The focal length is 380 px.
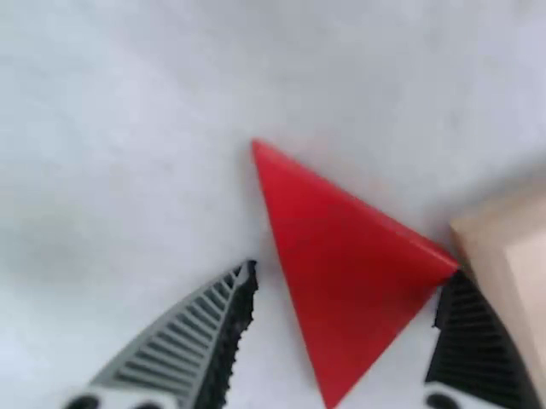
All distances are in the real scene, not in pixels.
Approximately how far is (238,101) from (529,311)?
11.2 cm

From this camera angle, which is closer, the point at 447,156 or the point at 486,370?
the point at 486,370

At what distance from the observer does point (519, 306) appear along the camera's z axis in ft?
0.400

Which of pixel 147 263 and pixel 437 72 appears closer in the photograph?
pixel 437 72

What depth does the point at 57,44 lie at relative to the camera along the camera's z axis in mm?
100

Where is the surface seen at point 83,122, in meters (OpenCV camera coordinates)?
(-0.053, -0.023, 0.108)

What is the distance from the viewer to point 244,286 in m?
0.113

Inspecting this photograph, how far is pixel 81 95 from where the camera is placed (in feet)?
0.345

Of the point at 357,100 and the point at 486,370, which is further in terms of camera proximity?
the point at 357,100

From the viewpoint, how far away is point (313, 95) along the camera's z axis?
105 millimetres

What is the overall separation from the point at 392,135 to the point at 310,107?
24 mm

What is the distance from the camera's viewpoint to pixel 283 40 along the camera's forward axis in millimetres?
100

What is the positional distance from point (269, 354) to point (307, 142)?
0.079 metres

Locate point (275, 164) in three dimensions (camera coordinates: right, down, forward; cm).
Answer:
(0.1, -1.1, 10.8)

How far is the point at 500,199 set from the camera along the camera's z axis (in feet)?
0.381

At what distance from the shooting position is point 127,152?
11.1 centimetres

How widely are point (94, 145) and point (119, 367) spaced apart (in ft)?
0.200

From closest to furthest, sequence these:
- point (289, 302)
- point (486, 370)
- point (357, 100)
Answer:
point (486, 370) → point (357, 100) → point (289, 302)

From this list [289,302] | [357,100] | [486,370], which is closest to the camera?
[486,370]

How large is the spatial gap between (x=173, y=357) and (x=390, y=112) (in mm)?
84

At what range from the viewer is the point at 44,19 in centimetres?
9.8

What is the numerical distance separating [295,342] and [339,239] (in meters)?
0.047

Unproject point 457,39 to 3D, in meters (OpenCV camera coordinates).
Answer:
(0.047, -0.042, 0.099)
